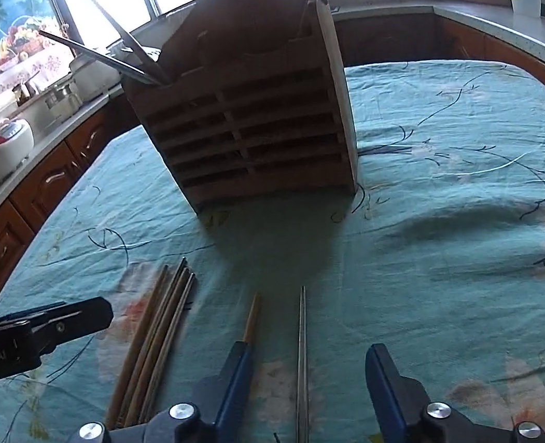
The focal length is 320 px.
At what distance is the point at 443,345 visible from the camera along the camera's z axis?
0.114 m

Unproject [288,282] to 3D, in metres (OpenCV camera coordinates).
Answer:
(0.009, 0.033, 0.170)

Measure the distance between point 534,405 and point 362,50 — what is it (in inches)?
43.95

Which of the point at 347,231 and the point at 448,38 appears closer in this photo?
the point at 347,231

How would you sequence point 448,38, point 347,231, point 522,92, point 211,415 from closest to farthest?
point 211,415 → point 347,231 → point 522,92 → point 448,38

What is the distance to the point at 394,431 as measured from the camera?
0.218 ft

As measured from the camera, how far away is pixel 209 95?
0.185 m

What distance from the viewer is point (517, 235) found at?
13.9 centimetres

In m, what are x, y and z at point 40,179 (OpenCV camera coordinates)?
(-0.805, -0.177, 0.886)

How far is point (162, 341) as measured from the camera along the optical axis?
0.166 m

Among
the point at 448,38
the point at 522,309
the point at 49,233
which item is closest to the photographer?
the point at 522,309

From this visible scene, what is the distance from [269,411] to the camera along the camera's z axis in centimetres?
11.9

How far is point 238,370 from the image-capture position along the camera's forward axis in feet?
0.307

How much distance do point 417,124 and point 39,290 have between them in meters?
0.404

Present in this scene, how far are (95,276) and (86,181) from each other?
0.900 ft

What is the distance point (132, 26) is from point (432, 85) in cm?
191.5

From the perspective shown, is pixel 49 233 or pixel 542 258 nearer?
pixel 542 258

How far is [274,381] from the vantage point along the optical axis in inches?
5.08

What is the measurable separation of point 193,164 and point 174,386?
14.9 centimetres

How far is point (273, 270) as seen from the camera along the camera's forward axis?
0.180 meters

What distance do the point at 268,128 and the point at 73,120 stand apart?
1278 millimetres

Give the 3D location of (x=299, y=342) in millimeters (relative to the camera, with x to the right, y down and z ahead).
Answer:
(12, 55, 140)

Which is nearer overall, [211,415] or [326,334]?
[211,415]
